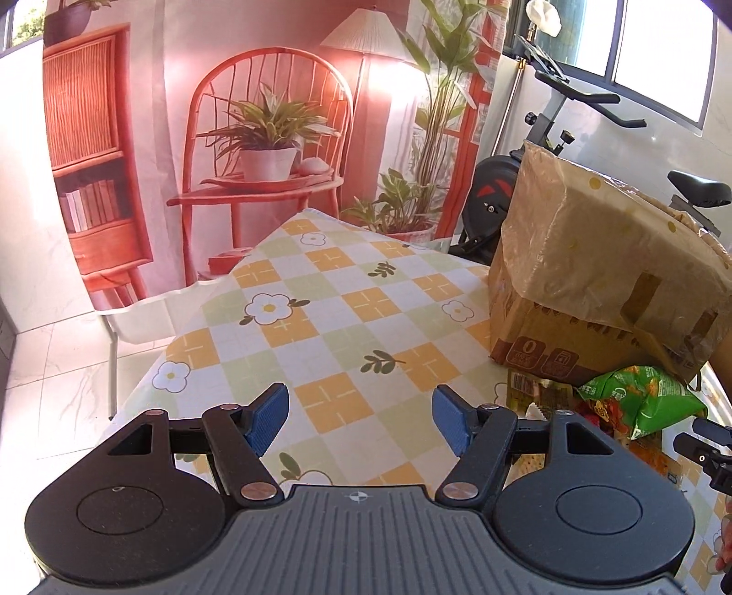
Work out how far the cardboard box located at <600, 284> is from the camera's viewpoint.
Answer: 0.263 m
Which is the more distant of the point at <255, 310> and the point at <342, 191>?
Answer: The point at <342, 191>
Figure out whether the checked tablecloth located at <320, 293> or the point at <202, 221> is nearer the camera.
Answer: The checked tablecloth located at <320, 293>
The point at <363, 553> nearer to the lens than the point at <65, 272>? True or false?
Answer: True
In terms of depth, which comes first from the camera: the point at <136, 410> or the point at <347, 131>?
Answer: The point at <136, 410>
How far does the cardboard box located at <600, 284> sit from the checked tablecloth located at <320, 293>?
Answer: 0.317 m
